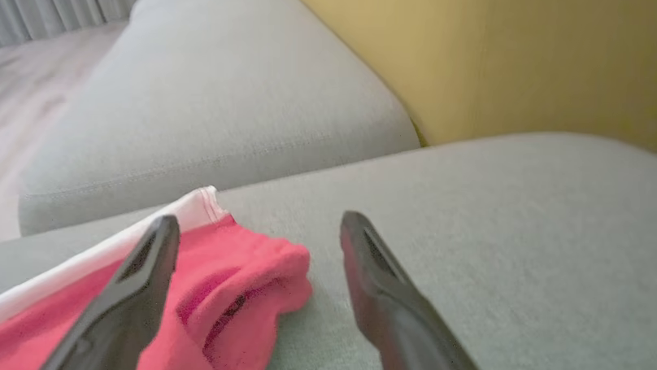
Estimate the distance between the camera and the spot at (437, 135). Answer in a sentence. Answer: The distance from the camera to the spot at (437, 135) is 56.4 cm.
what is distance between the spot at (437, 135) and the spot at (563, 333)
Answer in a sentence. Answer: The vector from the spot at (437, 135) to the spot at (563, 333) has a length of 36.6 cm.
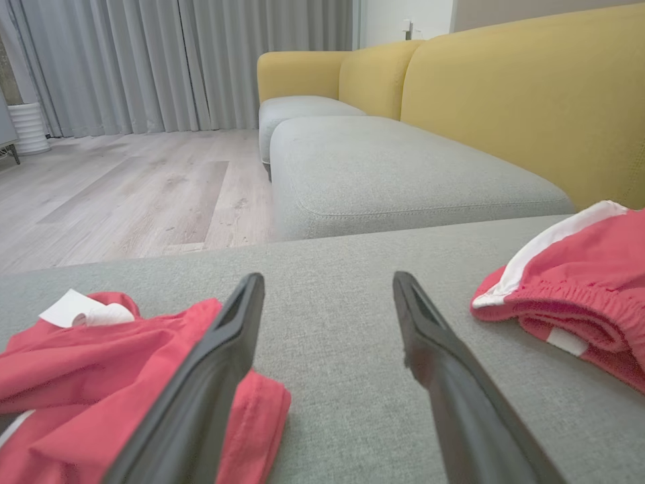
Estimate the distance between the camera and the spot at (248, 163). Answer in a sentence. Answer: The distance from the camera to the spot at (248, 163) is 210.9 cm.
what is distance between the spot at (9, 122) and the spot at (283, 140)
Answer in a sentence. Answer: The vector from the spot at (9, 122) to the spot at (283, 140) has a length of 218.7 cm.
